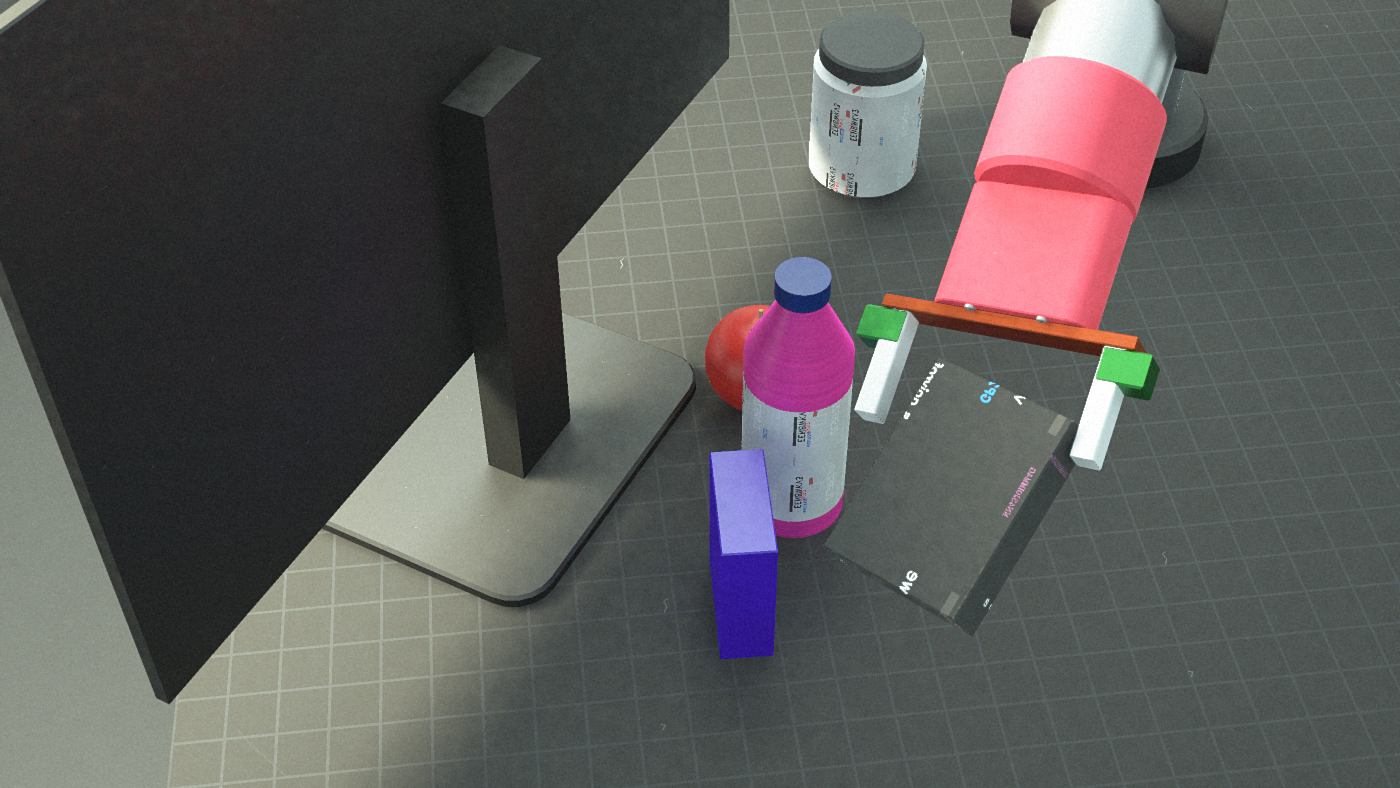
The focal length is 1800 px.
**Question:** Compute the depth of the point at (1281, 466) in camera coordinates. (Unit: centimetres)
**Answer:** The depth at the point at (1281, 466) is 109.6 cm.

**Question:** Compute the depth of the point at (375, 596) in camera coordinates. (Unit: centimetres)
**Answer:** The depth at the point at (375, 596) is 102.9 cm.

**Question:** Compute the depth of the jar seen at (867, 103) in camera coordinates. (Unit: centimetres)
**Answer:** The depth at the jar seen at (867, 103) is 120.6 cm.

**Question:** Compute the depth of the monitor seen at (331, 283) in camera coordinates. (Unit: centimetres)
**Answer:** The depth at the monitor seen at (331, 283) is 85.9 cm.

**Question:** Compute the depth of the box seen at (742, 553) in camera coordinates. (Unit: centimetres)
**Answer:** The depth at the box seen at (742, 553) is 93.2 cm.

